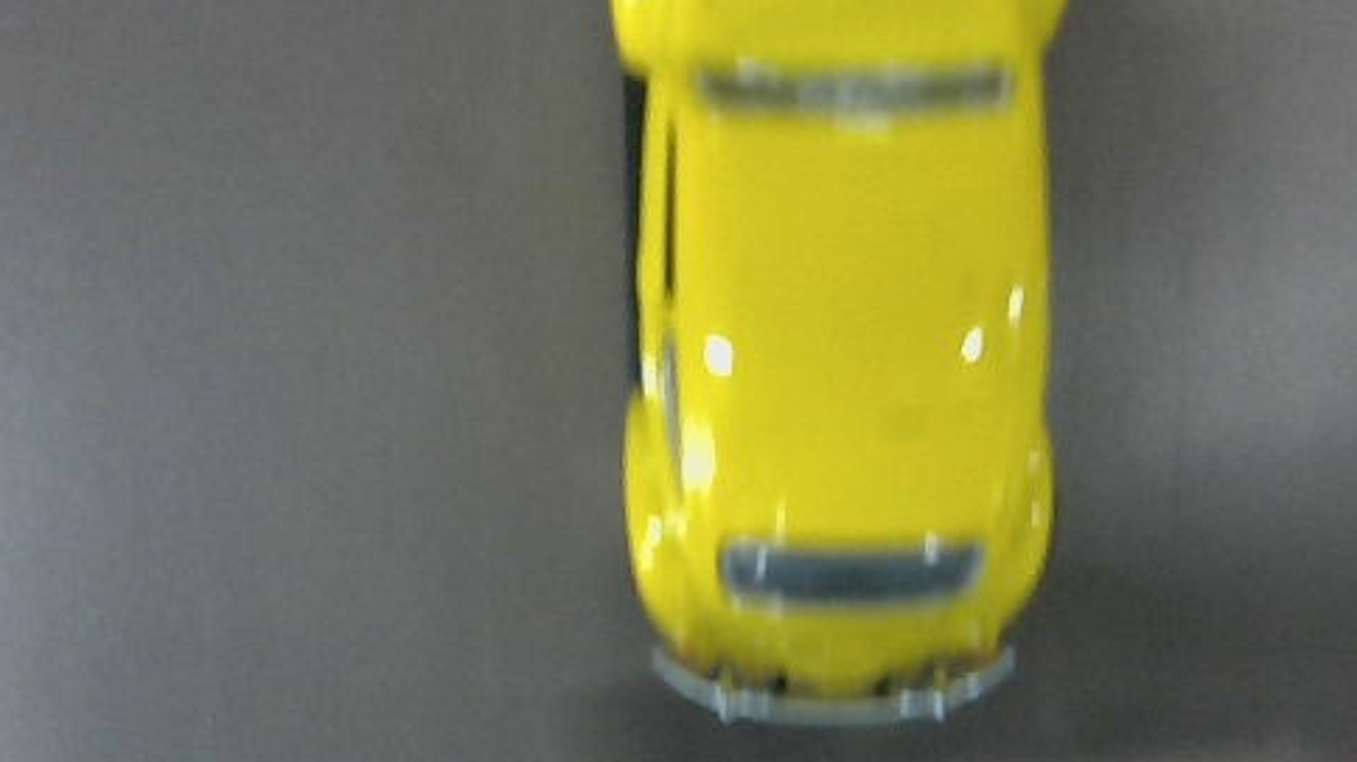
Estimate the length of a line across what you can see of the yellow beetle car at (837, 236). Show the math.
Physical size: about 4.3 cm
Opposite edges: (632, 236), (1049, 236)
Size in the image = 1049 - 632 = 417 px
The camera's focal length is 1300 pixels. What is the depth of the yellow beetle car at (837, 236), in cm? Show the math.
Distance = focal length * physical size / size in the image = 1300 * 4.3 / 417 = 13.4 cm
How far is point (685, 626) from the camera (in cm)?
13.9
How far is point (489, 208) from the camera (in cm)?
15.8
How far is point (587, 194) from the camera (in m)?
0.157
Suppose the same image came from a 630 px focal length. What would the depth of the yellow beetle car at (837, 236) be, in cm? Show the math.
Distance = focal length * physical size / size in the image = 630 * 4.3 / 417 = 6.5 cm
